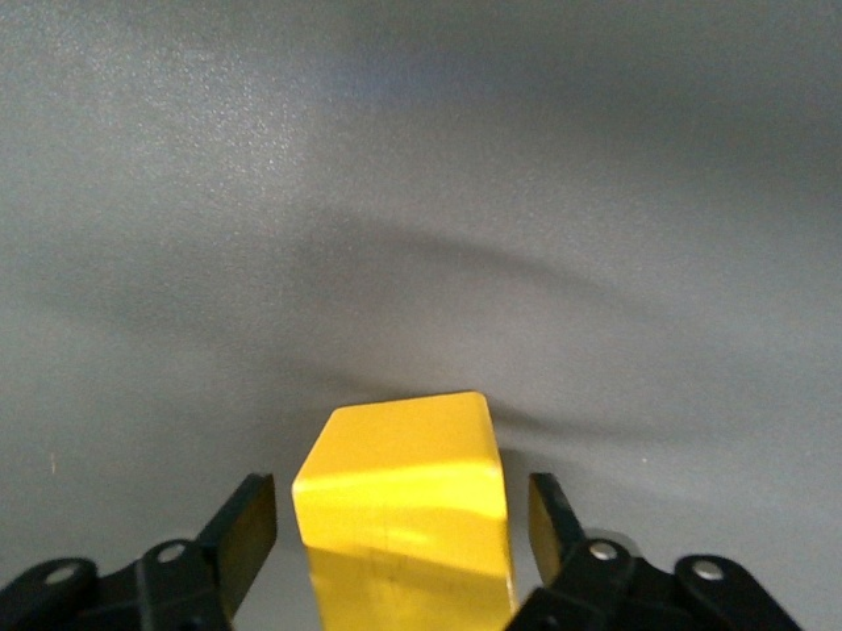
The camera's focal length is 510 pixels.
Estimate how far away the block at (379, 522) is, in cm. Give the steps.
True size ≈ 4.7 cm
Opposite edges: (300, 531), (506, 508)
Size in the image = √((506 - 300)² + (531 - 508)²) = 207 px
Depth = focal length · true size / size in the image = 510 · 4.7 / 207 = 11.6 cm
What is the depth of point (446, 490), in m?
0.113
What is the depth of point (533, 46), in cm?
14.3
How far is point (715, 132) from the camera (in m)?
0.146
